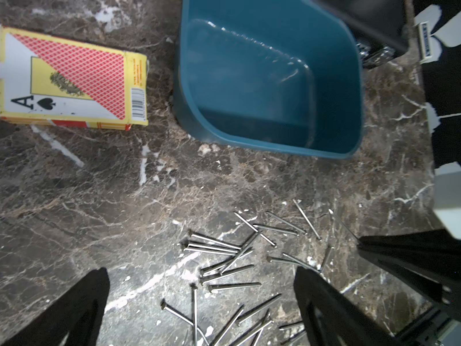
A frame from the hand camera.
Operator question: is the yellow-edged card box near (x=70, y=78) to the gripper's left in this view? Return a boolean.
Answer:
true
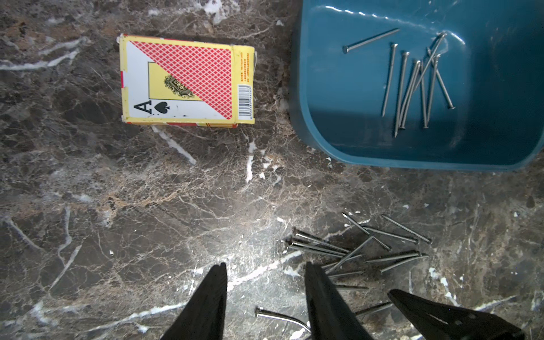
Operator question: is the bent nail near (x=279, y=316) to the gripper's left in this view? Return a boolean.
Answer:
false
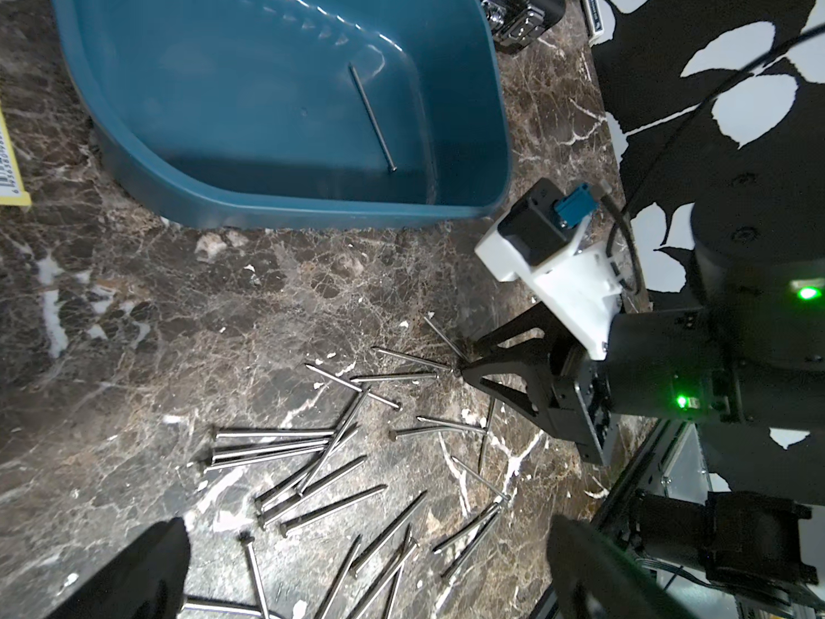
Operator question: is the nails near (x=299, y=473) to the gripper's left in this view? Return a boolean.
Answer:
true
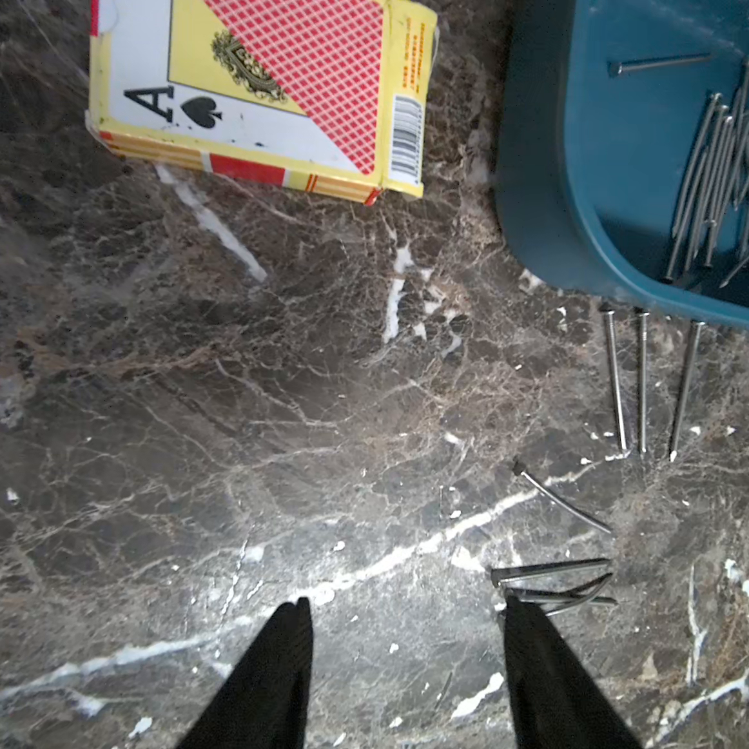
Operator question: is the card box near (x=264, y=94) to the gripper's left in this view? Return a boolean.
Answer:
true
